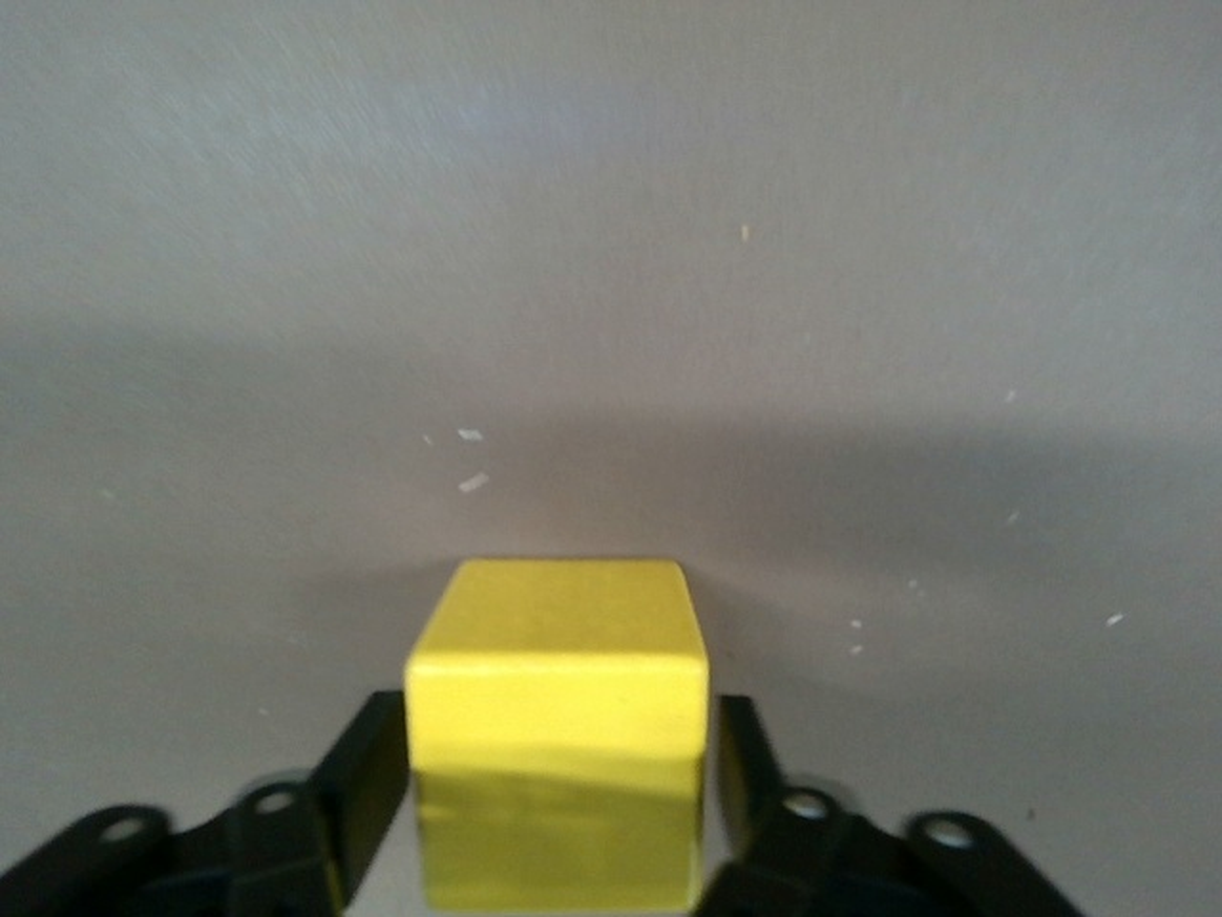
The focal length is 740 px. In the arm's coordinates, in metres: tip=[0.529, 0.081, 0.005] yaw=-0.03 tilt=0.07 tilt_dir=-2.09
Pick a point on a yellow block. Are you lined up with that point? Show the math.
Yellow block: pixel (556, 747)
Spot straight below the gripper: (567, 730)
Error right in the picture ≈ 0.002 m
Error up in the picture ≈ 0.020 m (as if seen from straight overhead; perspective puts the point's pixel below the landing spot)
Picture right, in the arm's axes = (cos(yaw), sin(yaw)) = (cos(-0.03), sin(-0.03)) = (1.000, -0.030)
Picture up, in the arm's axes = (-sin(yaw), cos(yaw)) = (0.030, 1.000)
Move = error right * picture right + error up * picture up = 0.002 * (1.000, -0.030) + 0.020 * (0.030, 1.000) = (0.003, 0.020) m
Target = tip + move = (0.529, 0.081) + (0.003, 0.020) = (0.532, 0.101) m
Length of the move = sqrt(0.003^2 + 0.020^2) = 0.02022 m
Lined up (within 0.02 m)? 0.02022 >= 0.02, so no
